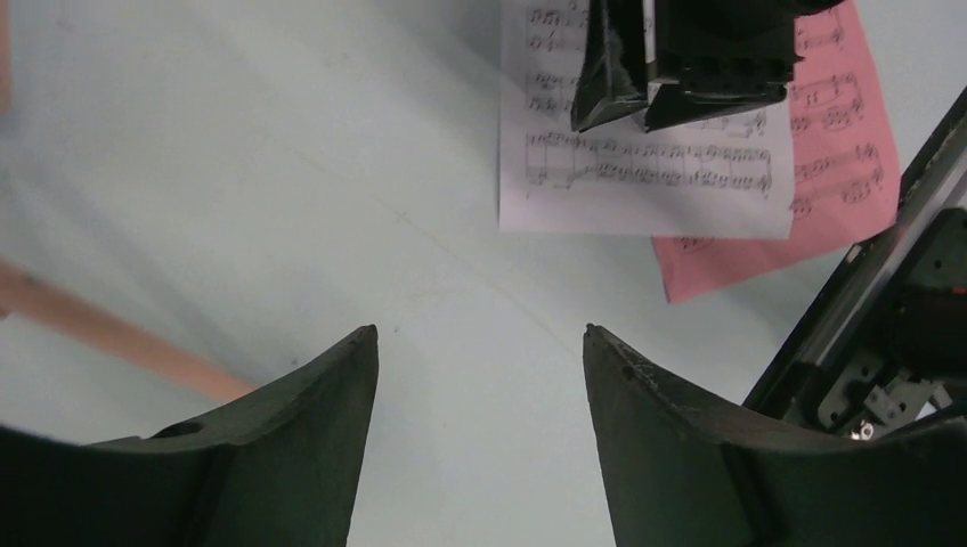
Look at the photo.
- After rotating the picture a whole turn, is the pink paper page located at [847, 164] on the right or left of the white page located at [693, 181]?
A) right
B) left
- A
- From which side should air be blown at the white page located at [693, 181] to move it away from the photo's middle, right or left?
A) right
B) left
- B
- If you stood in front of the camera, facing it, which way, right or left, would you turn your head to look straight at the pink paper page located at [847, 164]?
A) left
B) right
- A
